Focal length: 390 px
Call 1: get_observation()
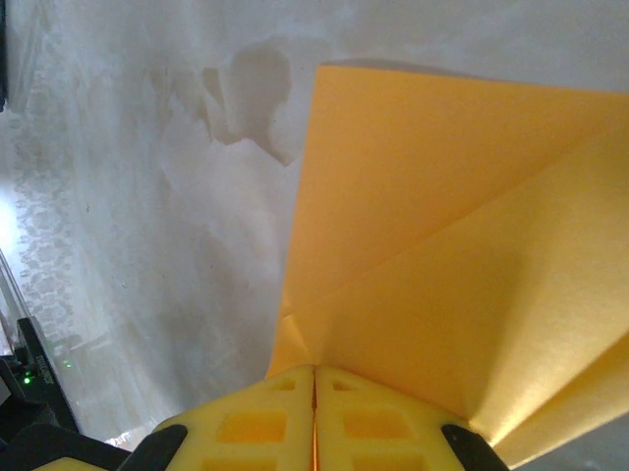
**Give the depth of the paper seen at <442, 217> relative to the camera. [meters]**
0.068

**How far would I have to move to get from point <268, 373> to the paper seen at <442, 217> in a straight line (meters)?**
0.072

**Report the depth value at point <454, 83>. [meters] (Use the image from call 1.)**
0.064

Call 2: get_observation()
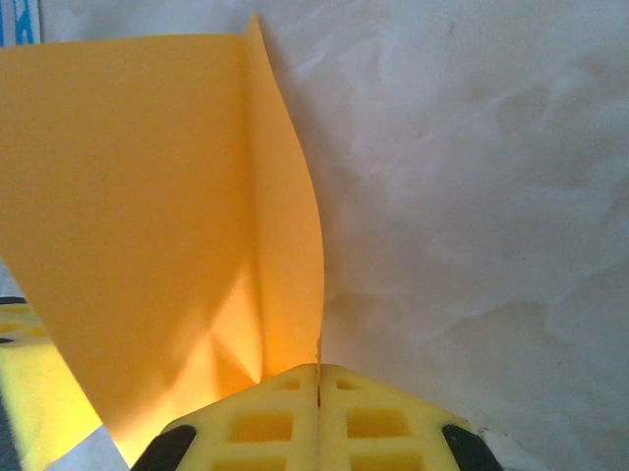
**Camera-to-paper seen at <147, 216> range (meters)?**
0.093

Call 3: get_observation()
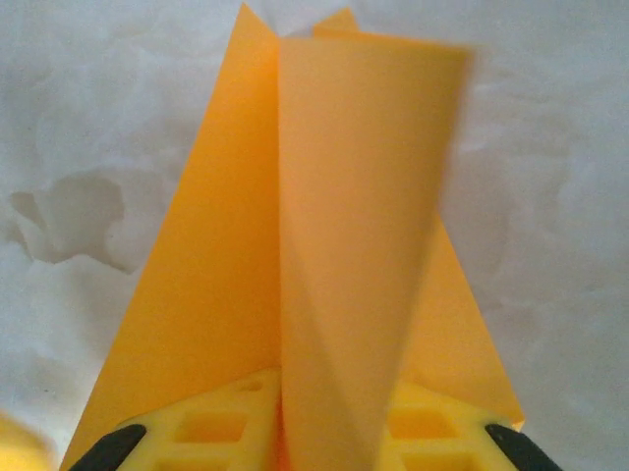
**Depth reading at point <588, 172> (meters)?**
0.079

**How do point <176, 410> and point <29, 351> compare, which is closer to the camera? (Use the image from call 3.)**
point <176, 410>

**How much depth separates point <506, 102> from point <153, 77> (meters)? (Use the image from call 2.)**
0.020

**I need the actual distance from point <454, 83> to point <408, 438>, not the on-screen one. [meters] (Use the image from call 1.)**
0.059

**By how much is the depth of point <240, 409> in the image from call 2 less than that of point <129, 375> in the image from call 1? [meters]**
0.135

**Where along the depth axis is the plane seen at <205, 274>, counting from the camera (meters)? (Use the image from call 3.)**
0.085

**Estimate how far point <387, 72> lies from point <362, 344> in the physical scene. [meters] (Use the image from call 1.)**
0.057

